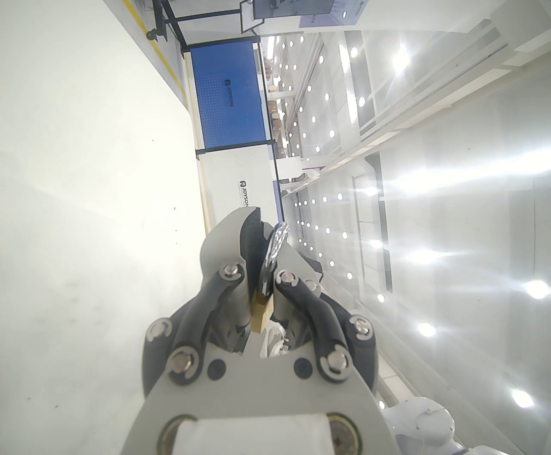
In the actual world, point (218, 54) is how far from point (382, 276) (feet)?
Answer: approx. 19.6 ft
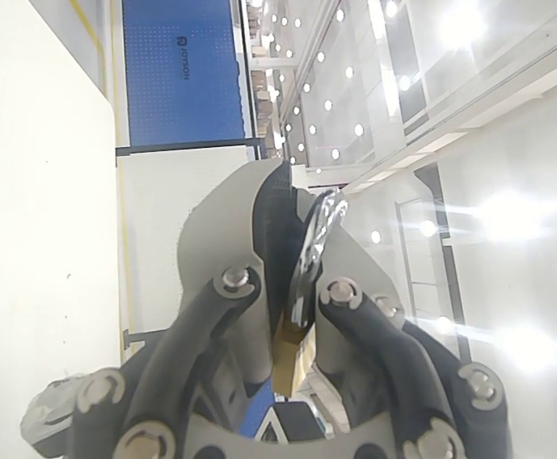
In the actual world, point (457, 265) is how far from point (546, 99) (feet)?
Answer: approx. 9.1 ft
